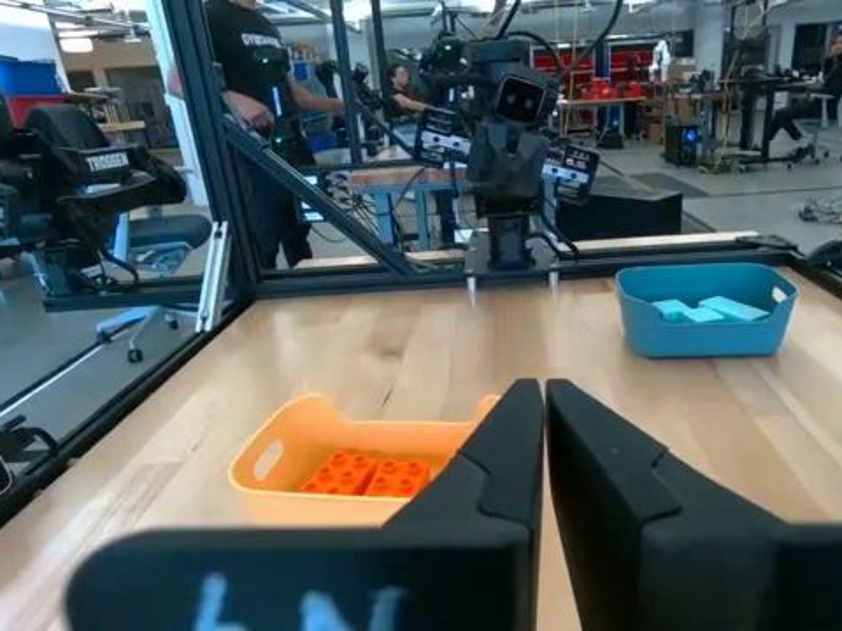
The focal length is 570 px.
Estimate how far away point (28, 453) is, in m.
0.417
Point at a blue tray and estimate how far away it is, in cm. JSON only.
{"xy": [742, 281], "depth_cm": 56.4}
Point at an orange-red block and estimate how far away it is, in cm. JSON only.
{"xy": [402, 475], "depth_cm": 36.1}
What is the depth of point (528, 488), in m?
0.066
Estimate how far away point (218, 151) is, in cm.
68.8
